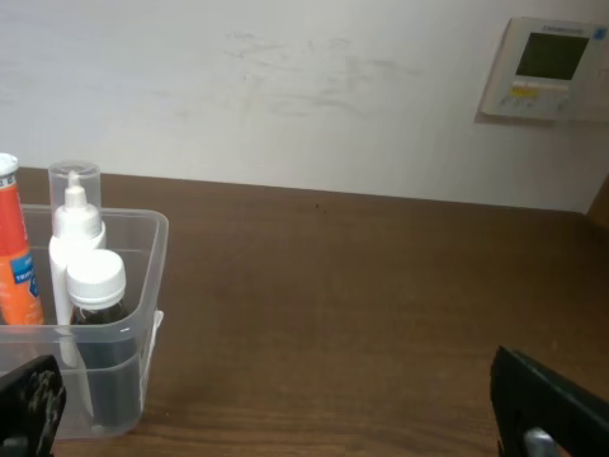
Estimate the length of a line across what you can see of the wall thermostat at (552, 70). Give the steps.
True size ≈ 14.0 cm
Edges: (494, 65), (595, 74)
Size in pixels = √((595 − 494)² + (74 − 65)²) = 101 px
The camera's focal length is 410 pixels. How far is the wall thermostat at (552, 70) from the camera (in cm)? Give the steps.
Depth = focal length × true size / size in pixels = 410 × 14.0 / 101 = 56.8 cm
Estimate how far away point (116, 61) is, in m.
0.541
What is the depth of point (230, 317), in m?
0.359
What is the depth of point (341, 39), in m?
0.528
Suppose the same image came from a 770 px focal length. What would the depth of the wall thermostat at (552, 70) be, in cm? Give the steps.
Depth = focal length × true size / size in pixels = 770 × 14.0 / 101 = 106.7 cm
